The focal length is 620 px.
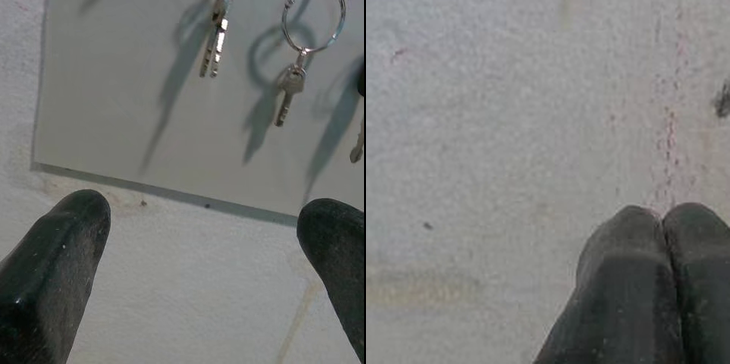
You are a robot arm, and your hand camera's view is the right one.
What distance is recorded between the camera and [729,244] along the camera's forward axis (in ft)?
0.26

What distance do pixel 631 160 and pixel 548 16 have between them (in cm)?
6.6

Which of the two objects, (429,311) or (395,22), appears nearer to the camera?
(395,22)

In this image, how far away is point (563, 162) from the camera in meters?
0.26

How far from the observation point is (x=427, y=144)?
0.844ft

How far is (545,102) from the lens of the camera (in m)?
0.25

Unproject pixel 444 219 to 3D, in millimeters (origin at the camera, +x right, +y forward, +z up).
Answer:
(-44, 267, -16)

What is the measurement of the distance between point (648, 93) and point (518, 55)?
2.10 inches

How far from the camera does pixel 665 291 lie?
69 millimetres

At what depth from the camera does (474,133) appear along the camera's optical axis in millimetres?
254

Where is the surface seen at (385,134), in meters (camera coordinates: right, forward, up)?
(-0.066, 0.258, 0.019)

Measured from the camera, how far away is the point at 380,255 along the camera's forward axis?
274 millimetres

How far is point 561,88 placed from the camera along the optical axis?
0.25 m

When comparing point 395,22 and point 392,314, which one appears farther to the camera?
point 392,314

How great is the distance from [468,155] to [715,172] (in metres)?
0.10

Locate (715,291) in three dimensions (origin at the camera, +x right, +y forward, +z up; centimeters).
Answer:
(1.9, 6.8, -1.2)

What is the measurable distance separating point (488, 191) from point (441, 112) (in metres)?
0.04

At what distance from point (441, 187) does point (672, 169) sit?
97 mm

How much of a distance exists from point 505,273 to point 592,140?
71 mm

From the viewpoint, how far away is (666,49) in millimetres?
239
